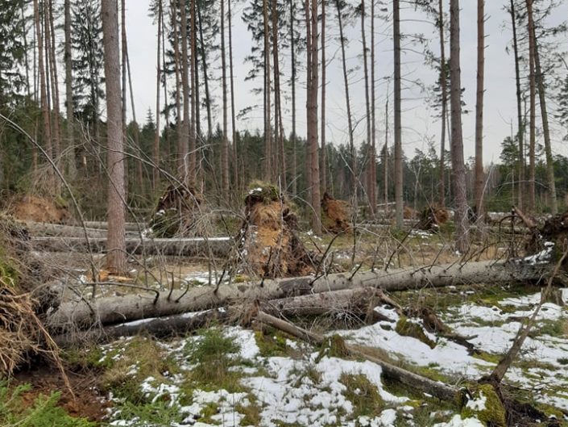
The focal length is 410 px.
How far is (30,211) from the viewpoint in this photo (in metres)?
11.3

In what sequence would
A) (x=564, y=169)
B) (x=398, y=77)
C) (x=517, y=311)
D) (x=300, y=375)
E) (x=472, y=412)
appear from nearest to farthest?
(x=472, y=412), (x=300, y=375), (x=517, y=311), (x=398, y=77), (x=564, y=169)

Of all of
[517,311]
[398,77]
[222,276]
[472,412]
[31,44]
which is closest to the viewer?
[472,412]

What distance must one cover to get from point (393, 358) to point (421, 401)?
92 centimetres

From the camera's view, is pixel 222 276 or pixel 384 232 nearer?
pixel 222 276

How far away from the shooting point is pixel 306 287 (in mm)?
5461

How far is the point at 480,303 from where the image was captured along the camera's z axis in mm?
6551

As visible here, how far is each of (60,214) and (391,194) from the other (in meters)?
37.4

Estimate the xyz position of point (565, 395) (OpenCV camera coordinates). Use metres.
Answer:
(2.53, 1.63, 3.75)

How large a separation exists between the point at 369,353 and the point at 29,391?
3.20 m

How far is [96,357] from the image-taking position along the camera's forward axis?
4105 mm

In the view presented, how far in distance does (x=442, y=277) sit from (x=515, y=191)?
16.2 metres

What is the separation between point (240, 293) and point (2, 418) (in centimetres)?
286

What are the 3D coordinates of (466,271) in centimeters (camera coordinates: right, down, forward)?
(305, 97, 696)

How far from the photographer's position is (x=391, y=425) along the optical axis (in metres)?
3.13

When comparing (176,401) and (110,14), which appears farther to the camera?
(110,14)

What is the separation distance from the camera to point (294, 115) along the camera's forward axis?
22.9 metres

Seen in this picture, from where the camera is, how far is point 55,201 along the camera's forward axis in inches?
433

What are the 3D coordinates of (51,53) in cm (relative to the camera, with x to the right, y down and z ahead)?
(-1072, -734, 1868)

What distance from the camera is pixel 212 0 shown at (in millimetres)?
21099

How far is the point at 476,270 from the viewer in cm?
710

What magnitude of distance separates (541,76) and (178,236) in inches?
721

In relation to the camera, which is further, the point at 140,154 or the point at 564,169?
the point at 564,169
